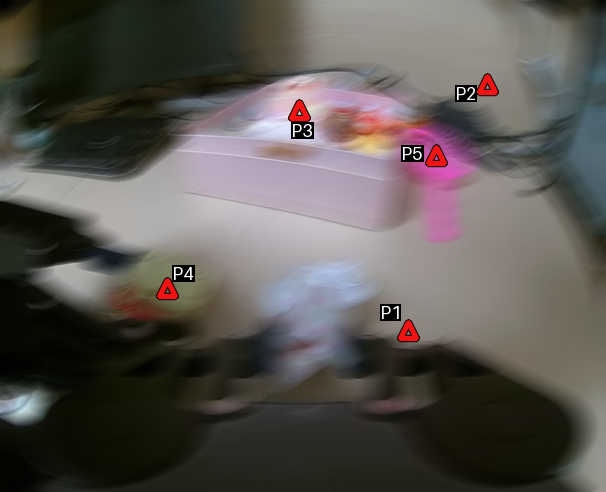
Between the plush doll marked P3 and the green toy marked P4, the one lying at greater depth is the plush doll.
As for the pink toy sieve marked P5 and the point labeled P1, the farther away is the pink toy sieve marked P5.
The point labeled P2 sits 0.33 m from the camera.
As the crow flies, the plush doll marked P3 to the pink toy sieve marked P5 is 0.18 m.
